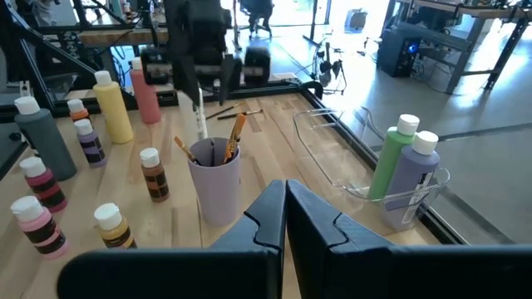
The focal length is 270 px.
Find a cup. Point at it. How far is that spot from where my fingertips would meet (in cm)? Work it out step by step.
Where the fingertips would meet: at (290, 194), depth ~ 10.9 cm
Cup: at (217, 178), depth ~ 37.9 cm
Forward = object depth - fingertip depth = 37.9 - 10.9 = 27.0 cm
Right of the fingertips ~ -7.6 cm
Down from the fingertips ~ 2.4 cm
Straight-line distance = sqrt(forward**2 + right**2 + down**2) = sqrt(27.0**2 + (-7.6)**2 + 2.4**2) = 28.2 cm
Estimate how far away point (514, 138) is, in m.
2.193
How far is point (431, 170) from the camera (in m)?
0.366
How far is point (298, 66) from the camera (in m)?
3.375
